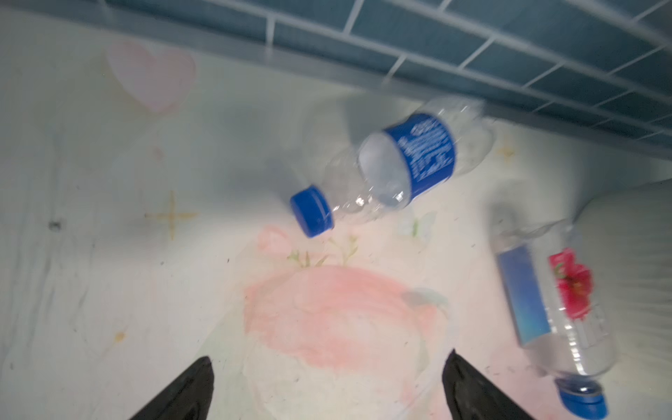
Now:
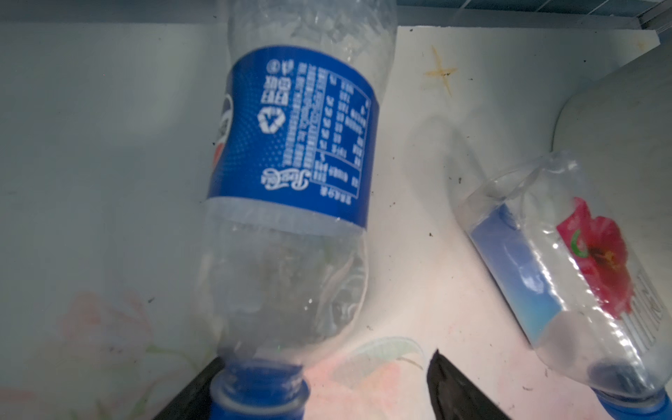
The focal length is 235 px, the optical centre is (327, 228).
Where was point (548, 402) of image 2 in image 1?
[523, 387]
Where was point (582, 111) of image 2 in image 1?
[602, 206]
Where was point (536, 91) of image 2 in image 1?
[572, 182]
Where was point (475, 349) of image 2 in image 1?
[482, 325]
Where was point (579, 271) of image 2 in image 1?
[557, 286]
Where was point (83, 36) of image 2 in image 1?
[338, 91]
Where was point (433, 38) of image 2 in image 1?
[506, 129]
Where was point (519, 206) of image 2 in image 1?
[532, 242]
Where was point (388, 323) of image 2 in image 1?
[435, 283]
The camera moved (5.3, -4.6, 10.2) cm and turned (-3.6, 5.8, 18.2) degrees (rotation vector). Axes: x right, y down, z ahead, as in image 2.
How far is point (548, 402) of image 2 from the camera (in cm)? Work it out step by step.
Match in image 1: (523, 387)
Lens distortion: small, but non-square pixels can throw off triangulation
Depth by eye ≈ 16.5 cm
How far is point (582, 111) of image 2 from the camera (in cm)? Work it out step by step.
Match in image 1: (602, 206)
Lens distortion: small, but non-square pixels can throw off triangulation
Depth by eye ≈ 19.4 cm
